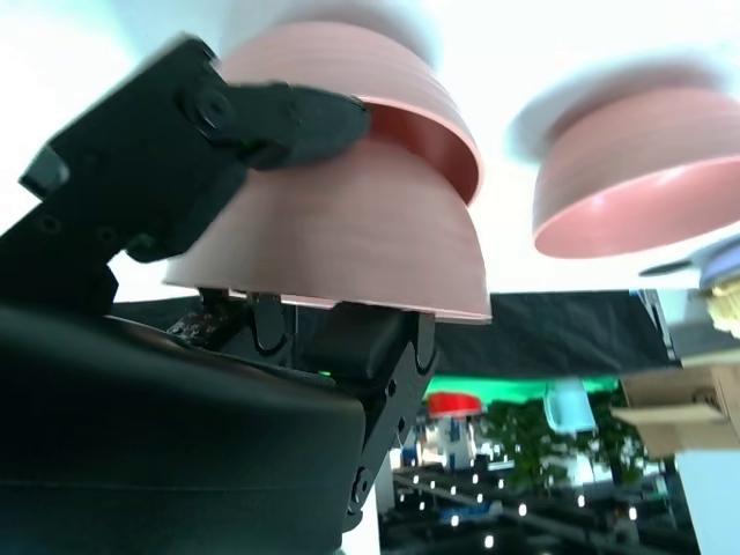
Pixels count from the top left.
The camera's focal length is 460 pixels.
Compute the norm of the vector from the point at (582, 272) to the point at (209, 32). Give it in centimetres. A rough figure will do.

47 centimetres.

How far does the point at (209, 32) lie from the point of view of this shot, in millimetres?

167 millimetres.

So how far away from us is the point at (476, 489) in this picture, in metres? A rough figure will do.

5.92 metres.

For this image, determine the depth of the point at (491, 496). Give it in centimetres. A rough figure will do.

583 centimetres.

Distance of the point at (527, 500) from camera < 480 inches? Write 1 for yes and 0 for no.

1

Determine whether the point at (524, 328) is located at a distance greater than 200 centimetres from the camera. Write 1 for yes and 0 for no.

0

